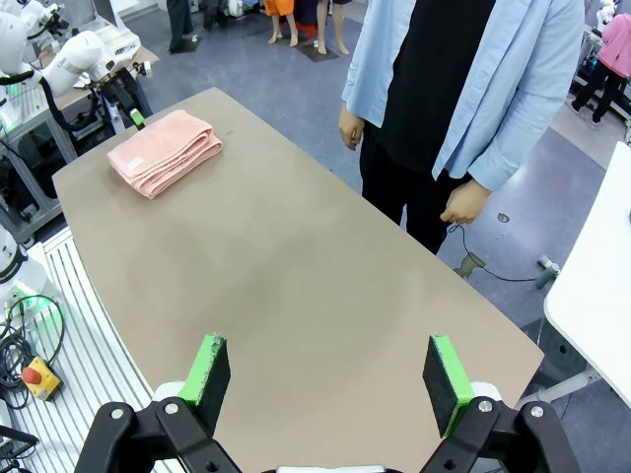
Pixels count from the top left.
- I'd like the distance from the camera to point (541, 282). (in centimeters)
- About 164.6 centimeters from the camera.
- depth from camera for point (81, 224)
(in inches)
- 28.7 inches.
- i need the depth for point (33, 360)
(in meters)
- It's about 0.636 meters away.
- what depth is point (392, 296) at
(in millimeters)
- Its depth is about 661 millimeters.
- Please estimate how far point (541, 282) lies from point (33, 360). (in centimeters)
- Somewhere around 215.7 centimeters.
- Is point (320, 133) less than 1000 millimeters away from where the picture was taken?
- No.
